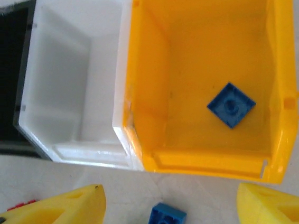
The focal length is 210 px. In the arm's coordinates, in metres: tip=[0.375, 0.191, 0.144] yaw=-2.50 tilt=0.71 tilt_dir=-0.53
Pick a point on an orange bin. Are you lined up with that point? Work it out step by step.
Orange bin: at (174, 68)
Going straight down, the gripper lands at: (204, 175)
Gap right in the image ≈ -0.033 m
Gap up in the image ≈ 0.115 m
Image right, in the arm's axes = (cos(yaw), sin(yaw)) = (cos(-2.50), sin(-2.50)) = (-0.801, -0.598)
Image up, in the arm's axes = (-sin(yaw), cos(yaw)) = (0.598, -0.801)
Move = gap right · image right + gap up · image up = -0.033 · (-0.801, -0.598) + 0.115 · (0.598, -0.801) = (0.095, -0.072) m
New position = tip + move = (0.375, 0.191) + (0.095, -0.072) = (0.470, 0.119) m
Distance to move = √(0.095² + (-0.072)²) = 0.119 m
Lined up (within 0.02 m)? 0.119 ≥ 0.02, so no
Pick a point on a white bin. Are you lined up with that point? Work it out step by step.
White bin: at (69, 94)
Going straight down, the gripper lands at: (204, 175)
Gap right in the image ≈ -0.162 m
Gap up in the image ≈ 0.091 m
Image right, in the arm's axes = (cos(yaw), sin(yaw)) = (cos(-2.50), sin(-2.50)) = (-0.801, -0.598)
Image up, in the arm's axes = (-sin(yaw), cos(yaw)) = (0.598, -0.801)
Move = gap right · image right + gap up · image up = -0.162 · (-0.801, -0.598) + 0.091 · (0.598, -0.801) = (0.184, 0.024) m
New position = tip + move = (0.375, 0.191) + (0.184, 0.024) = (0.559, 0.215) m
Distance to move = √(0.184² + 0.024²) = 0.186 m
Lined up (within 0.02 m)? 0.186 ≥ 0.02, so no
